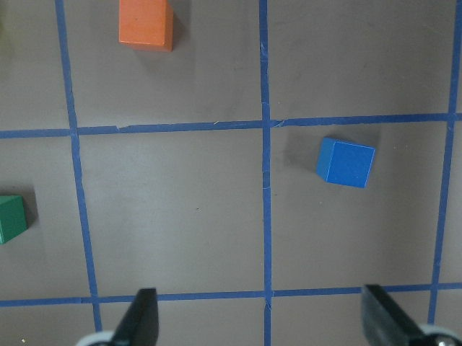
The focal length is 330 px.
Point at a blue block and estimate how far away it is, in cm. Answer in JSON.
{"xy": [343, 161], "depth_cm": 38.6}
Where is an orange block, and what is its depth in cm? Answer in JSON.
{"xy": [145, 19], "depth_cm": 35.6}
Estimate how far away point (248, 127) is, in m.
0.428
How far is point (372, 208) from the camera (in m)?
0.451
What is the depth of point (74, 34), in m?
0.403
